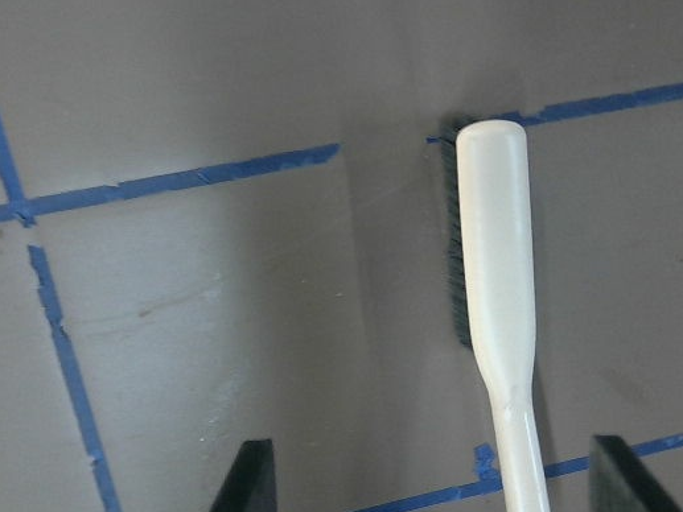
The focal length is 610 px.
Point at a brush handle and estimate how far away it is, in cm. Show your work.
Position in the image: (493, 186)
Endpoints: (472, 342), (533, 337)
Size in pixels = √((533 - 472)² + (342 - 337)²) = 61 px
Real size ≈ 3.7 cm
Distance = focal length × real size / size in pixels = 610 × 3.7 / 61 = 37.0 cm
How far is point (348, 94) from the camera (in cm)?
40.5
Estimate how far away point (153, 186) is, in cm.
39.8
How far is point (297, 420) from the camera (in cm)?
44.0
